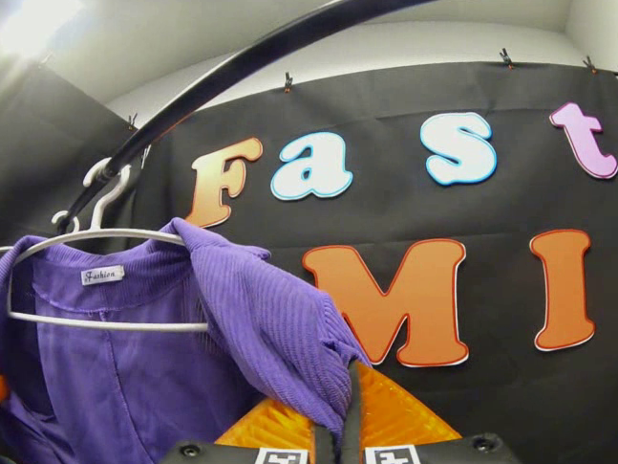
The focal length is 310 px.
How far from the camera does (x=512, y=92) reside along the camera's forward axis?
741 millimetres

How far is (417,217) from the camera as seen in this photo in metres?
0.732

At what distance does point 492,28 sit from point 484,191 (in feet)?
5.738

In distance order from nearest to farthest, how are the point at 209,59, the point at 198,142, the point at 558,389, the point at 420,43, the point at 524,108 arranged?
the point at 558,389, the point at 524,108, the point at 198,142, the point at 420,43, the point at 209,59

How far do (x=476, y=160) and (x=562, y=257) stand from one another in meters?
0.375

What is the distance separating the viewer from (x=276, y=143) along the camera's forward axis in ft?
3.184

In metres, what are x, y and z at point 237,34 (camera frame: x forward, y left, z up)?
(1.650, 0.521, 1.517)

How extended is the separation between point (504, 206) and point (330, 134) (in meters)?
0.566

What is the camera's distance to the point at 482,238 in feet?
2.149

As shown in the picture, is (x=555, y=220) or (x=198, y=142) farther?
(x=198, y=142)

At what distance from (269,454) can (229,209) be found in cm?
91.9

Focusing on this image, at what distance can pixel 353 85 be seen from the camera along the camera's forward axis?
0.964m

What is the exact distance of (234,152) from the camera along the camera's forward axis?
3.318ft

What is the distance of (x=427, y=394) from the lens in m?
0.577

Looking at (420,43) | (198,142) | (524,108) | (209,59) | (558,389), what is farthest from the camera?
(209,59)

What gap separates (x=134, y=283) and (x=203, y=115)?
1.169m

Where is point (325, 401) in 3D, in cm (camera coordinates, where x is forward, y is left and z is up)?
(9.9, -0.5, -7.2)

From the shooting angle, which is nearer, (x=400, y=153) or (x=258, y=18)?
(x=400, y=153)

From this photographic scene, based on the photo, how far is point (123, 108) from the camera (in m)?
1.957

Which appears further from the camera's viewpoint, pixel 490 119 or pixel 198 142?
pixel 198 142

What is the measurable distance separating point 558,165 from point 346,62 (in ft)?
4.437

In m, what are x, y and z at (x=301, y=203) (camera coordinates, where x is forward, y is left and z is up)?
(0.864, 0.022, 0.092)

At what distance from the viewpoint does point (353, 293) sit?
725mm
